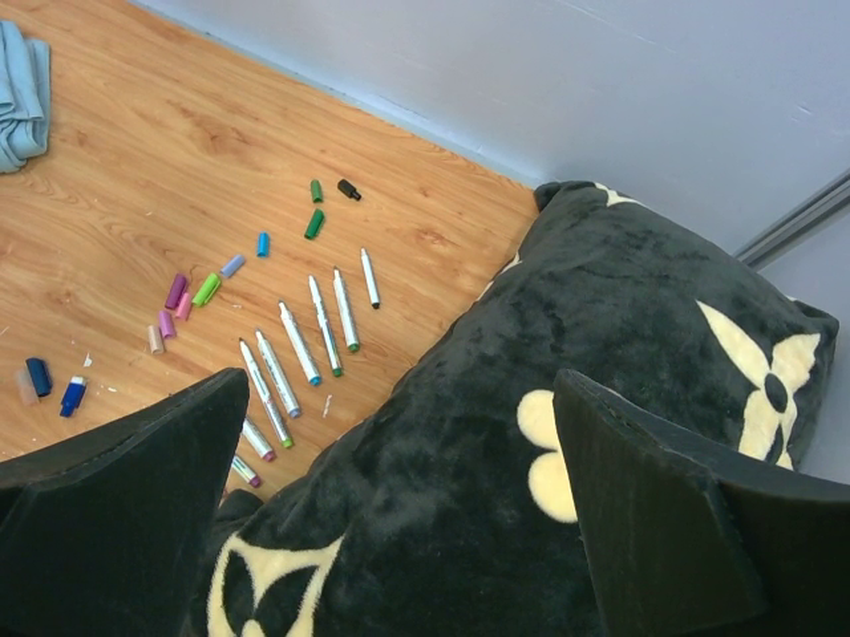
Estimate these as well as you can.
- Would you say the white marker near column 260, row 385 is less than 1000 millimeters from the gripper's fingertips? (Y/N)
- Y.
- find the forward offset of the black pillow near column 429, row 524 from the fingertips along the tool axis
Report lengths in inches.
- 1.5 inches.
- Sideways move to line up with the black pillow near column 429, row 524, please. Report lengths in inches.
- Right: 0.5 inches.
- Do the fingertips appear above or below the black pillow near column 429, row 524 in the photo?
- Above.
